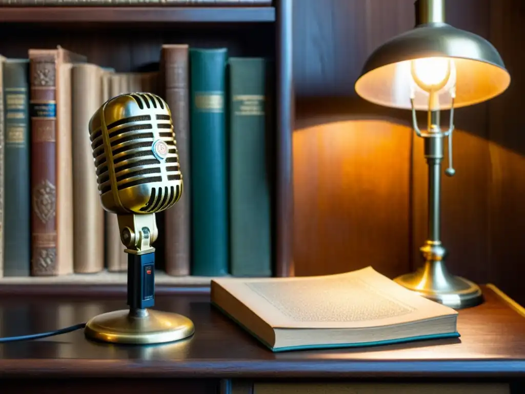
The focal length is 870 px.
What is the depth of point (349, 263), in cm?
124.0
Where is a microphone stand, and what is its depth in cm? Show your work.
Position in the image: (139, 294)
Edges: (138, 214), (139, 343)
Apparent span = √((139 - 138)² + (343 - 214)²) = 129 px
Physical span ≈ 13.2 cm
Depth = focal length × physical span / apparent span = 870 × 13.2 / 129 = 89.0 cm
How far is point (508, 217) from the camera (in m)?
1.225
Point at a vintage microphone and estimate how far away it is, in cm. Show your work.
Position in the image: (135, 205)
Edges: (133, 94), (141, 342)
Apparent span = √((141 - 133)² + (342 - 94)²) = 248 px
Physical span ≈ 24.8 cm
Depth = focal length × physical span / apparent span = 870 × 24.8 / 248 = 87.0 cm
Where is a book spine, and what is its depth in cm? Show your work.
Position in the image: (181, 136)
Edges: (177, 46), (180, 275)
Apparent span = √((180 - 177)² + (275 - 46)²) = 229 px
Physical span ≈ 28.6 cm
Depth = focal length × physical span / apparent span = 870 × 28.6 / 229 = 108.7 cm
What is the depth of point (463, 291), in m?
1.030
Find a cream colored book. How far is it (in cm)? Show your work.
Position in the image: (330, 311)
Edges: (211, 300), (457, 319)
Apparent span = √((457 - 211)² + (319 - 300)²) = 247 px
Physical span ≈ 25.9 cm
Depth = focal length × physical span / apparent span = 870 × 25.9 / 247 = 91.2 cm
